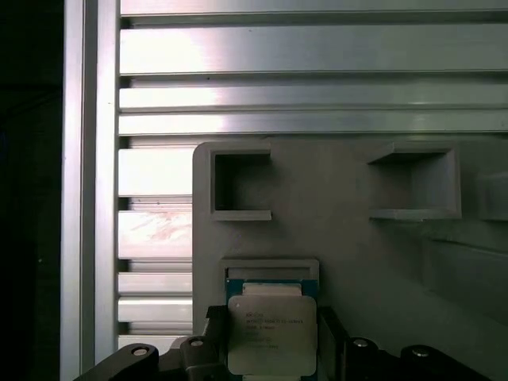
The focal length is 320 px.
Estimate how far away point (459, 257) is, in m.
0.159
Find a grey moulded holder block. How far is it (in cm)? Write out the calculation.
Location: (413, 175)
Endpoints: (369, 182), (459, 179)
Size in the image = √((459 - 369)² + (182 - 179)²) = 90 px
Real size ≈ 5.0 cm
Distance from the camera = focal length · real size / size in the image = 320 · 5.0 / 90 = 17.8 cm
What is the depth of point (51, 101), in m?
1.058
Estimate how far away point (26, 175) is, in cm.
105.4
